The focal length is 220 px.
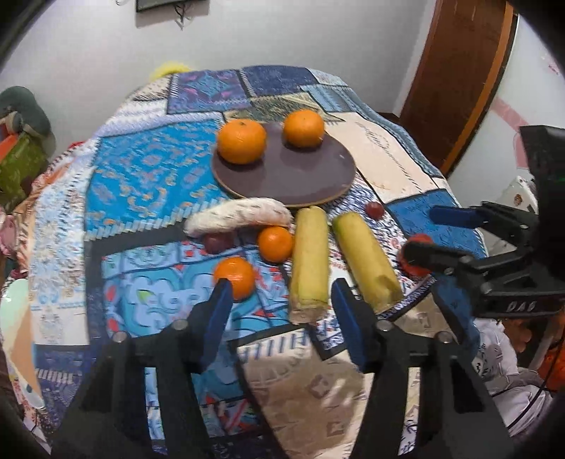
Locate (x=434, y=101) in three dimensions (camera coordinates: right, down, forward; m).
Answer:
(1.381, -1.162, 1.378)

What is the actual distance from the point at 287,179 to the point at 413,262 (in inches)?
7.54

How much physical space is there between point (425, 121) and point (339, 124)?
187.5cm

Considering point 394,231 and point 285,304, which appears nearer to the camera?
point 285,304

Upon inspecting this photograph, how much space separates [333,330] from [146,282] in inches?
6.92

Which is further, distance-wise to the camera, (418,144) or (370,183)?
(418,144)

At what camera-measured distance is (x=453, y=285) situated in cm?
20.7

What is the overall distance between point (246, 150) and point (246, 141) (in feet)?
0.041

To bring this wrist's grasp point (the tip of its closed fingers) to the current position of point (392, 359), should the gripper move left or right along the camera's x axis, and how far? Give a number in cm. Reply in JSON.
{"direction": "right", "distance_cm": 3.6}

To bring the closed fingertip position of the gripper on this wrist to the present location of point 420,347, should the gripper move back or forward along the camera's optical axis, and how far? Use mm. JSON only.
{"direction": "back", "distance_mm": 69}

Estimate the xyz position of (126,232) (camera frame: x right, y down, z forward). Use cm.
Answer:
(-18.1, 0.5, 20.4)

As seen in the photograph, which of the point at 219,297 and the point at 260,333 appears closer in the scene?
the point at 219,297

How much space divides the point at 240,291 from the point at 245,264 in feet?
0.076

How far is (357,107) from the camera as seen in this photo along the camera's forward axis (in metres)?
0.511

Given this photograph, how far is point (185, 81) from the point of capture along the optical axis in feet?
1.444

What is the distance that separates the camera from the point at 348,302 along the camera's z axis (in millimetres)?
94

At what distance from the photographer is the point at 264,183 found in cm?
26.9

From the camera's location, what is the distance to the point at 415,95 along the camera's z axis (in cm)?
155.3

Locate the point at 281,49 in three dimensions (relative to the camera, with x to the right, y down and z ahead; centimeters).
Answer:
(-1.6, -115.3, 105.7)

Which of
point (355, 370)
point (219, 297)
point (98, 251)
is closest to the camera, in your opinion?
point (219, 297)

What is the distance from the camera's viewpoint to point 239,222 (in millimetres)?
186

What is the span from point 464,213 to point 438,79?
2.106m

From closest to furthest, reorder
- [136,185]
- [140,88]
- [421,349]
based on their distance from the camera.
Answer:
1. [421,349]
2. [136,185]
3. [140,88]

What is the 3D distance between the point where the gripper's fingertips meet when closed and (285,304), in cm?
6.1

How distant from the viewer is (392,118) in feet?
6.369

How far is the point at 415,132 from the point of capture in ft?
5.636

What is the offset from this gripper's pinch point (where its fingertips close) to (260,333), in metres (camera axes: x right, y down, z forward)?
(-0.018, 0.051, 0.032)
